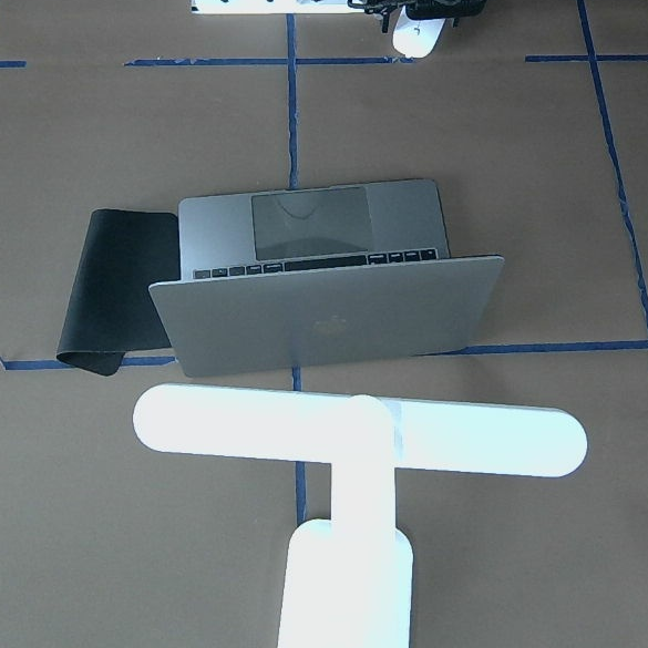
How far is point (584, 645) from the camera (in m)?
0.729
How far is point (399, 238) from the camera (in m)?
0.886
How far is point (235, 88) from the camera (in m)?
0.975
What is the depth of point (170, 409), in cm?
46.2
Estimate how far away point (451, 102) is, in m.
0.978
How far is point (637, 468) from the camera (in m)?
0.807
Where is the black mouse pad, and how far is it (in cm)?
(112, 312), 83.9 cm
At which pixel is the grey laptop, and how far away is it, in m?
(270, 283), 0.650 m
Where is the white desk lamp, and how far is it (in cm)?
(347, 586), 42.3 cm
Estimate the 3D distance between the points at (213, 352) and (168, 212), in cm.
22.3
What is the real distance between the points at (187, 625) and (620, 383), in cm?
51.2
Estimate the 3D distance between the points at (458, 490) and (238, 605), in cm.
24.3
